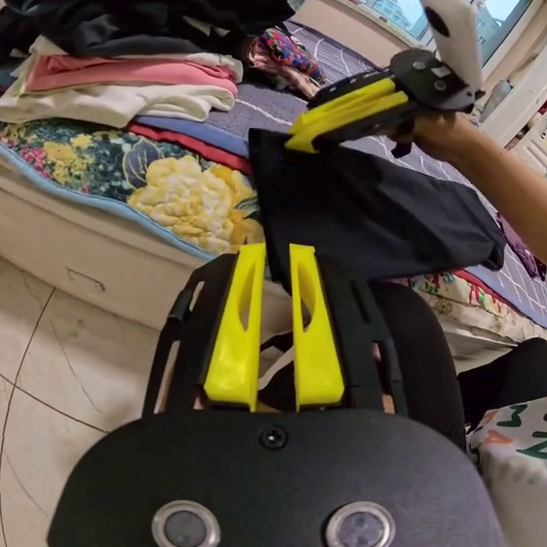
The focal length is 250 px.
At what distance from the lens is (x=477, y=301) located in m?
0.419

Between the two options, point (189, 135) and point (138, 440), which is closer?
point (138, 440)

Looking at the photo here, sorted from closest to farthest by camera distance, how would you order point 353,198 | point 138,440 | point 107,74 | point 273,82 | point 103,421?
point 138,440 → point 107,74 → point 353,198 → point 273,82 → point 103,421

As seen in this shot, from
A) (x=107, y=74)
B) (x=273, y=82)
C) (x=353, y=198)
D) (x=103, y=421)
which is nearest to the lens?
(x=107, y=74)

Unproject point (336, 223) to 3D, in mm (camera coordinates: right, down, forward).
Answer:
(80, -63, 302)

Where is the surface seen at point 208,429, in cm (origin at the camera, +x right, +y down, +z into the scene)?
(-1.6, 3.8, 5.2)

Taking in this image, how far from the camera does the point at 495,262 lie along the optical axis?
1.713 ft

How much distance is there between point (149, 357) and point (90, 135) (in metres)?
0.664

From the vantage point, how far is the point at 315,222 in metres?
0.289

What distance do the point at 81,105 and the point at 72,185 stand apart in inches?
3.72

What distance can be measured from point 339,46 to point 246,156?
7.834 feet

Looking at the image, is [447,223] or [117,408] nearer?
[447,223]

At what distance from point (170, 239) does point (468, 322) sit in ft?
1.895

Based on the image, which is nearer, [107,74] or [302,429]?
[302,429]

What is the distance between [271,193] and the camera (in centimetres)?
27.9

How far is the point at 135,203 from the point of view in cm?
24.4

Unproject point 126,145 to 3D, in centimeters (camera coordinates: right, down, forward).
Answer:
(-17.4, -14.4, 23.3)

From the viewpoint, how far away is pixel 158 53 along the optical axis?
208 millimetres

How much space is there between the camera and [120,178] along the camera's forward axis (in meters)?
0.233

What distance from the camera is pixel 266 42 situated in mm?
364

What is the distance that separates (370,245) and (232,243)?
0.179 metres

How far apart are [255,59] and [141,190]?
14.56 inches

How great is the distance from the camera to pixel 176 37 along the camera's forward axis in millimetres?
207
